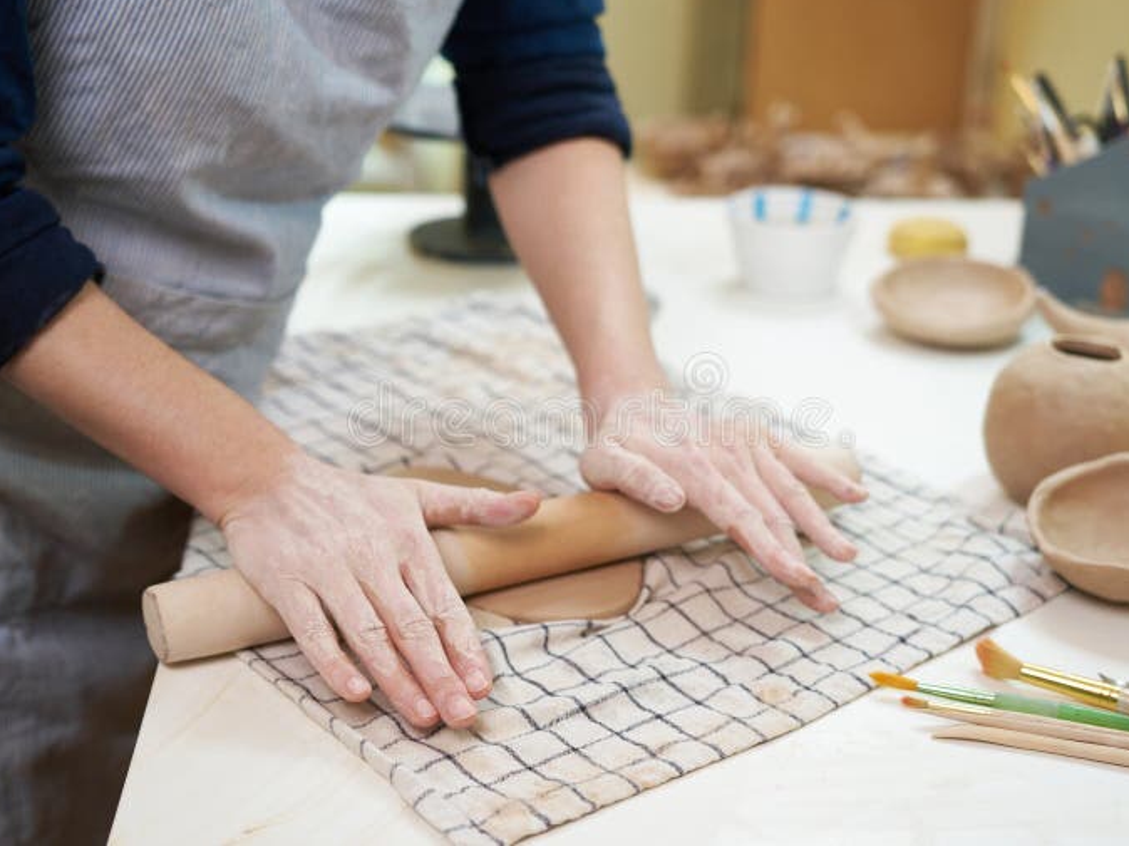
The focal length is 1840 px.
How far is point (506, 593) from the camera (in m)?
1.040
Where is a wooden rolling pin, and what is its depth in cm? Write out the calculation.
Location: (463, 555)
Opposite edges: (146, 630), (860, 474)
Apparent size = √((860 − 146)² + (630 − 474)²) = 731 px
Real size ≈ 40.6 cm
Distance from the camera = focal length × real size / apparent size = 1840 × 40.6 / 731 = 102.2 cm
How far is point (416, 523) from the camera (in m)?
0.997
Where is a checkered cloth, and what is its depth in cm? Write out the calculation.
Location: (627, 665)
Opposite edges: (198, 525), (1036, 605)
Apparent size = √((1036 − 198)² + (605 − 525)²) = 842 px
Real size ≈ 45.7 cm
Distance from the camera = focal length × real size / apparent size = 1840 × 45.7 / 842 = 99.9 cm
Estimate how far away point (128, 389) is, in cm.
99.5
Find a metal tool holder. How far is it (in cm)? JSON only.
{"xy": [1126, 223], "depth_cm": 142.5}
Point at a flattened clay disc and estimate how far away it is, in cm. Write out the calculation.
Location: (550, 592)
Opposite edges: (389, 474), (620, 615)
Apparent size = √((620 − 389)² + (615 − 474)²) = 271 px
Real size ≈ 15.3 cm
Distance from the camera = focal length × real size / apparent size = 1840 × 15.3 / 271 = 103.9 cm
